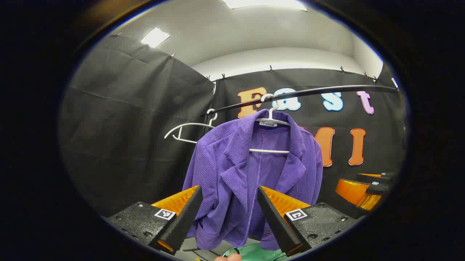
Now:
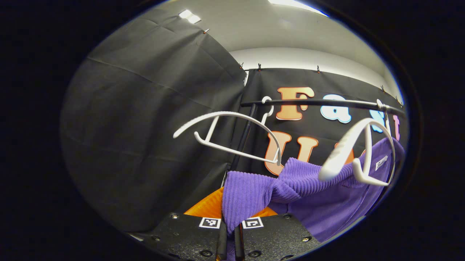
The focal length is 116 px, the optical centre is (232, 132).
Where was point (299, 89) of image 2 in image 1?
[254, 90]
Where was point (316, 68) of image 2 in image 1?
[270, 67]
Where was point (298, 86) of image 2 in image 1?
[253, 88]
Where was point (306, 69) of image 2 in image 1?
[261, 70]
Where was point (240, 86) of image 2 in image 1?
[210, 96]
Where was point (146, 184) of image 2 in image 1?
[151, 181]
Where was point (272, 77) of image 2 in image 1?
[233, 83]
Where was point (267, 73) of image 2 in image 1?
[229, 81]
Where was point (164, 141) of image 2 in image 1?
[159, 147]
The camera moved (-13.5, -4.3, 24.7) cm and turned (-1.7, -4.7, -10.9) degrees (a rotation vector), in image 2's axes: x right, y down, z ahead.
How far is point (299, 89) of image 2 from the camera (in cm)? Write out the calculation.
In image 1: (254, 90)
Lens distortion: too large to triangulate
Estimated depth ≈ 71.0 cm
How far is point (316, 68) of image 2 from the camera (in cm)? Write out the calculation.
In image 1: (270, 67)
Lens distortion: too large to triangulate
Estimated depth ≈ 64.8 cm
